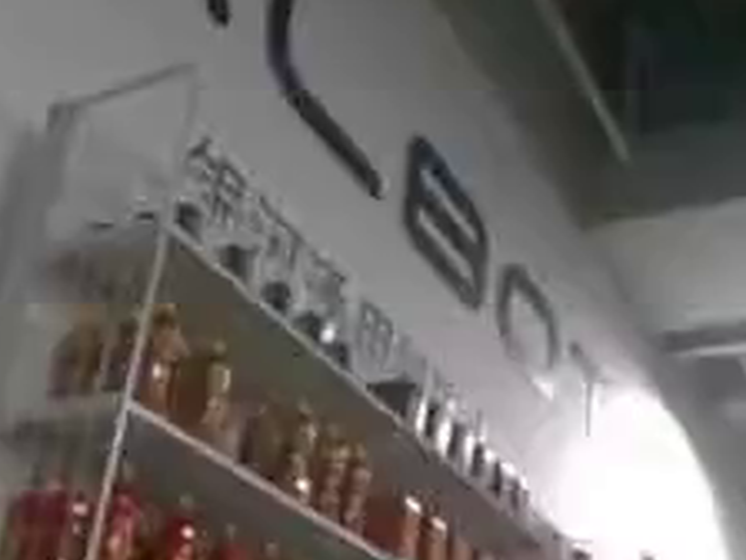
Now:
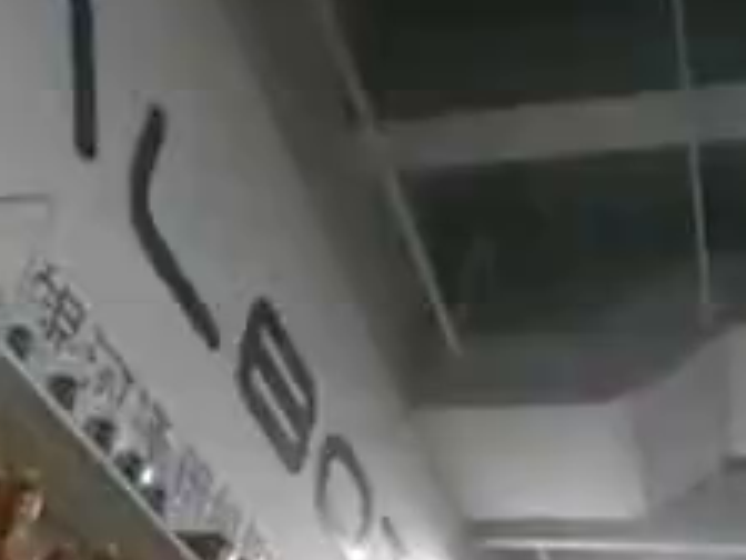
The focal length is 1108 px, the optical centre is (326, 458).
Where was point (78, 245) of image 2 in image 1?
[227, 113]
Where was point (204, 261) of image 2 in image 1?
[354, 107]
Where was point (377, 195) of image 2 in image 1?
[525, 5]
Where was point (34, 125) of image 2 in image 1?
out of view
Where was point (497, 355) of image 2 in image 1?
[674, 155]
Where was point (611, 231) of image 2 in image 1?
out of view
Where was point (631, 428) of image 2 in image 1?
out of view
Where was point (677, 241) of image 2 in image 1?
out of view
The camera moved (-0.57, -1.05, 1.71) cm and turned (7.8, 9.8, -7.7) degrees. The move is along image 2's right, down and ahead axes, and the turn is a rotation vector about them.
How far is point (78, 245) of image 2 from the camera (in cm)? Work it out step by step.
Same point in image 1: (227, 113)
Lens distortion: small
Without the rotation = (227, 113) rotated by (-7.8, -9.8, 7.7) degrees = (76, 243)
Parallax in x = 76 − 78 = -2 px, too small to triangulate
Estimated depth ≈ 268.4 cm
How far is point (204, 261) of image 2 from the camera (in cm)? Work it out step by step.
Same point in image 1: (354, 107)
Lens distortion: small
Without the rotation = (354, 107) rotated by (-7.8, -9.8, 7.7) degrees = (202, 259)
Parallax in x = 202 − 204 = -2 px, too small to triangulate
Estimated depth ≈ 331.7 cm
